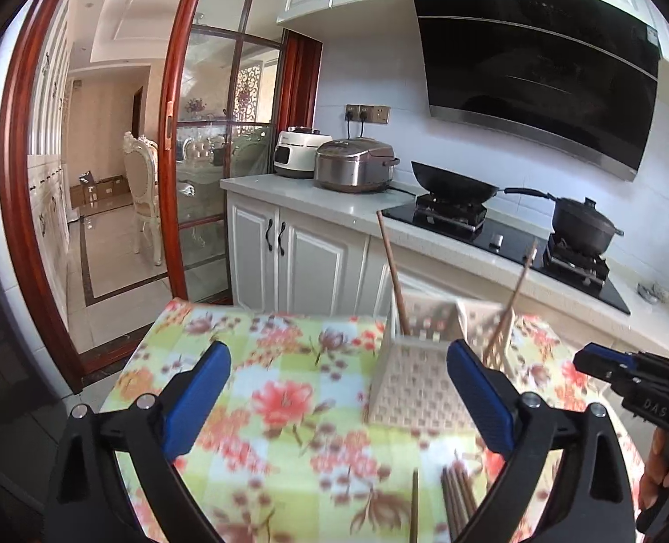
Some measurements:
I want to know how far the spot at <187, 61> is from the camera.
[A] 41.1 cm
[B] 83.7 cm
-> [B] 83.7 cm
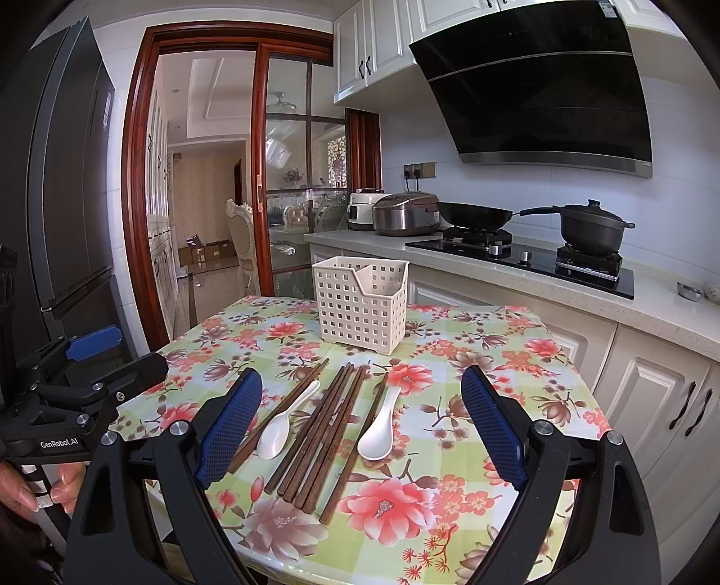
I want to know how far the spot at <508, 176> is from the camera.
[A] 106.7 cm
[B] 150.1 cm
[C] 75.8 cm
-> [A] 106.7 cm
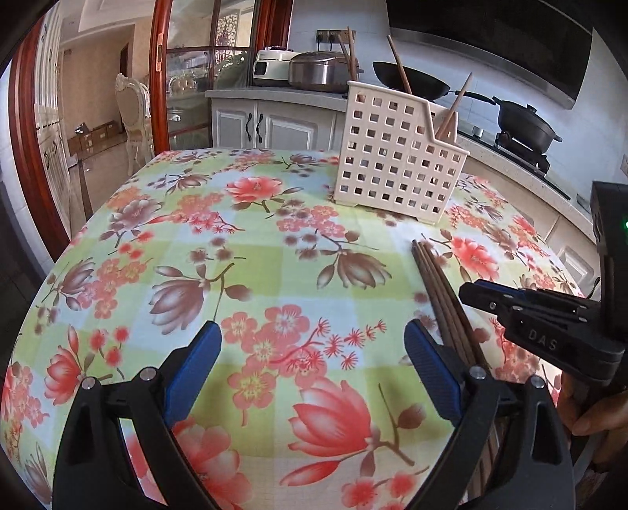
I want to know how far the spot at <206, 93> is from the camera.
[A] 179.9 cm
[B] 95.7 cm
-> [B] 95.7 cm
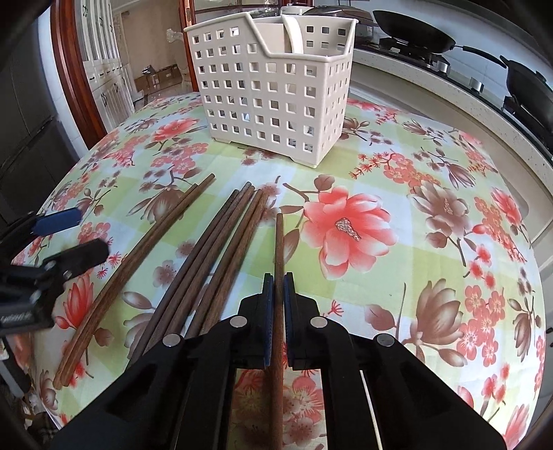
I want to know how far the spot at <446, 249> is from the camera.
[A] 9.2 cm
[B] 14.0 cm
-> [B] 14.0 cm
